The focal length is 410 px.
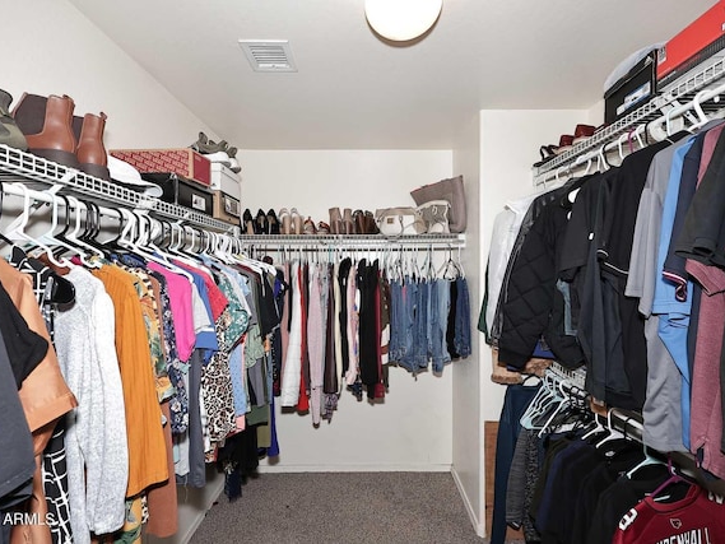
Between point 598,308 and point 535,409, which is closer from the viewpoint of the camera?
point 598,308

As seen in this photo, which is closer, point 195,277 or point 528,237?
point 195,277

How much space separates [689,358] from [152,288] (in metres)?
1.38

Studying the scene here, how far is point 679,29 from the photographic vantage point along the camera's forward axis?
165cm

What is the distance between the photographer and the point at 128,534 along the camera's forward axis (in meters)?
1.06

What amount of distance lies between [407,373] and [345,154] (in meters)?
1.77

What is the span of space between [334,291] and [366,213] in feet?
2.04

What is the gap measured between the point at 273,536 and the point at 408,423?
1222mm

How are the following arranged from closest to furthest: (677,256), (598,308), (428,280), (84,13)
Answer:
(677,256) → (598,308) → (84,13) → (428,280)

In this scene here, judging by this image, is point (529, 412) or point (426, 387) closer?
point (529, 412)

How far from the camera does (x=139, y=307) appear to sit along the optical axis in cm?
107

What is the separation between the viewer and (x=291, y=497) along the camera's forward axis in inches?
110

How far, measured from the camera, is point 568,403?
1.96 meters

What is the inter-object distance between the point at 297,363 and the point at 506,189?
1.69m

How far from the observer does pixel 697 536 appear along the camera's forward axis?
49.4 inches

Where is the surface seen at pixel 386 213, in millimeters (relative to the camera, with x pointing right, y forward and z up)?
(170, 2814, 406)

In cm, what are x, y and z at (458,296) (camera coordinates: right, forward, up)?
(63, 265, -16)

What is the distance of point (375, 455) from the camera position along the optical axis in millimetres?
3167

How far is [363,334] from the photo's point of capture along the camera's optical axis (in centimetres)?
267

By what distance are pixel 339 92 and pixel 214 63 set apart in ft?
2.05

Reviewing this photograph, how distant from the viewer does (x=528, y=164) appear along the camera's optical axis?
7.91 ft

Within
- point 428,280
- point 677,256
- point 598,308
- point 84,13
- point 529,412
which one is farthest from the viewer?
point 428,280

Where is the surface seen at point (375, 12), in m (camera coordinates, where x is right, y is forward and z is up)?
(0.04, 1.37, 0.88)
